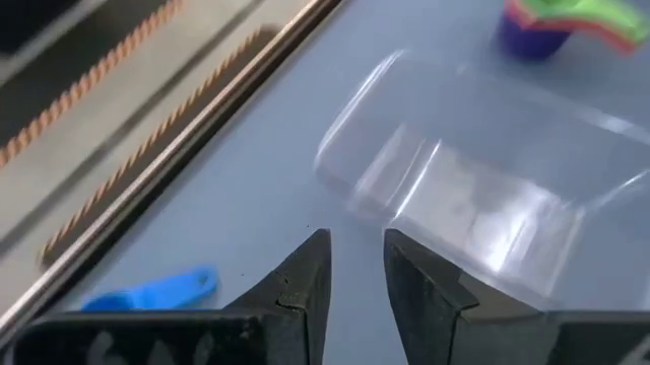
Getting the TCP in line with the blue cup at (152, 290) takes 18.1 centimeters to the left and 14.9 centimeters down.
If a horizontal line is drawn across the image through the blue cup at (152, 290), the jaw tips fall above it.
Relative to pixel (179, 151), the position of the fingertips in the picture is lower.
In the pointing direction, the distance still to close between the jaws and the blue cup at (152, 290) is 16.6 centimeters.
